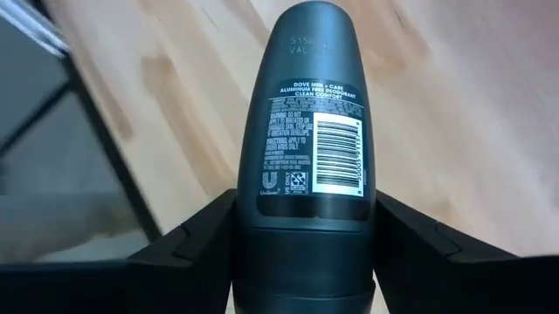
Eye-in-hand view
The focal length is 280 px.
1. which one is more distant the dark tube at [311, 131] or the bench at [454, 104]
The bench
